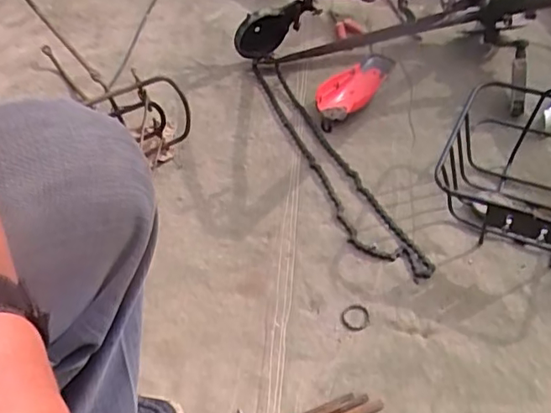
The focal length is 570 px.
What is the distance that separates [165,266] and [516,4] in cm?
64.9

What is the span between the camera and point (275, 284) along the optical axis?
2.548 ft

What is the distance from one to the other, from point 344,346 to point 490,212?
24.8cm

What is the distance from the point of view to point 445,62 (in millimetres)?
1001

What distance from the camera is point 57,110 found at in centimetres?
33.5

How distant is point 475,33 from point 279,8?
34.3cm

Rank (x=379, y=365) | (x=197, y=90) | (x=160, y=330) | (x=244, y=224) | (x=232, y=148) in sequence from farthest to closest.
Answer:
(x=197, y=90), (x=232, y=148), (x=244, y=224), (x=160, y=330), (x=379, y=365)

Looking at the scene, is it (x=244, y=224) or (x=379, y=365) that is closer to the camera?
(x=379, y=365)

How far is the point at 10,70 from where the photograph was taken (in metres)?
1.238

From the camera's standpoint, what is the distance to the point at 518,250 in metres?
0.766

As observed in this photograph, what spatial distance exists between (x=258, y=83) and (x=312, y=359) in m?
0.529

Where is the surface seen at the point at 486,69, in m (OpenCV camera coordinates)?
(0.355, -0.231, 0.957)

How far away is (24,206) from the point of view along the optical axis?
0.307m

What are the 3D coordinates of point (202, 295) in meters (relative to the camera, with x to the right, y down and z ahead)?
(-0.101, 0.123, 0.789)

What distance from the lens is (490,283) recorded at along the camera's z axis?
74.4 centimetres

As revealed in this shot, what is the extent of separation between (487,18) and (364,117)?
0.253m

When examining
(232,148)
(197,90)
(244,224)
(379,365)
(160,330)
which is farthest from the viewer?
(197,90)

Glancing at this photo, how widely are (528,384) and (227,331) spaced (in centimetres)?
37.4

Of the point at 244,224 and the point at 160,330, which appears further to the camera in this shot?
the point at 244,224

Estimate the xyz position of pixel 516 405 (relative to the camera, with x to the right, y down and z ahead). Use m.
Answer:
(0.275, 0.228, 0.652)

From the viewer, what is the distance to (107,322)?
0.368m

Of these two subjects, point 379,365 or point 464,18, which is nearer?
point 379,365

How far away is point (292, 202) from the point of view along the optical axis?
871 millimetres
